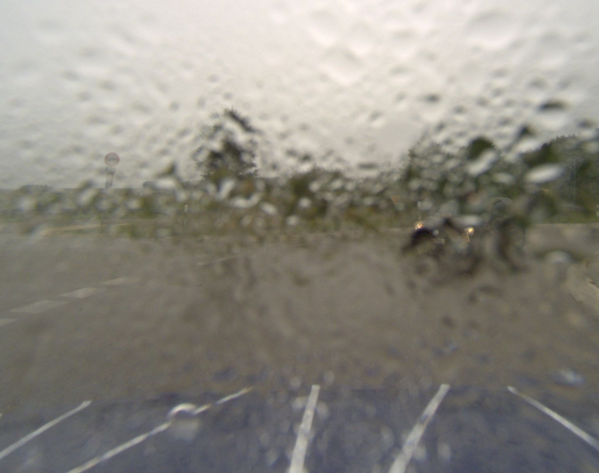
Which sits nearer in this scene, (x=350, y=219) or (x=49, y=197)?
(x=350, y=219)

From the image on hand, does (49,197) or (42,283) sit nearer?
(42,283)

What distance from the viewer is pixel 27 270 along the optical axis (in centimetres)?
879

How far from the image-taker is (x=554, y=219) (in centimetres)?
2012

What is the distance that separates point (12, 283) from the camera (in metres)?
7.61

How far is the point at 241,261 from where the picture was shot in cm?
968

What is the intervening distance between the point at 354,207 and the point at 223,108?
28.3 feet

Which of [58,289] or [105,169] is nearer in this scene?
[58,289]

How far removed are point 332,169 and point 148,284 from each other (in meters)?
18.6

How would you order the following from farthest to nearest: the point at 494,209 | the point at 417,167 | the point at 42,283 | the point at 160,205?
the point at 160,205
the point at 417,167
the point at 494,209
the point at 42,283

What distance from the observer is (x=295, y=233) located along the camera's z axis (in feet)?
46.4

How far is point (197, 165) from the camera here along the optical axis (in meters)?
19.1

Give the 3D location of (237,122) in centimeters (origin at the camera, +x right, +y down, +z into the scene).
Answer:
(-320, -606, 1976)

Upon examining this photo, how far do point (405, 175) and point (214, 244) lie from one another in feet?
52.9

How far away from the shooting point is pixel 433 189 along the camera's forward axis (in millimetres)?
23244

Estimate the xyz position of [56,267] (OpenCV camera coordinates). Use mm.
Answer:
(-5438, 657, 9013)

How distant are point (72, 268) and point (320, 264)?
555 centimetres

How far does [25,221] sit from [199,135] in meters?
11.8

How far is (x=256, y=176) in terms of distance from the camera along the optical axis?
69.0 feet

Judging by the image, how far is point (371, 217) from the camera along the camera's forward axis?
19.6 meters

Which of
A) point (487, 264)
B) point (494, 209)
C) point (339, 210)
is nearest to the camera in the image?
point (487, 264)

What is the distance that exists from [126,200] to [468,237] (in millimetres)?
28569

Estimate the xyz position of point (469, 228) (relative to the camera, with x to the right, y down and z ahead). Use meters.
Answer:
(4.17, -0.22, 9.12)
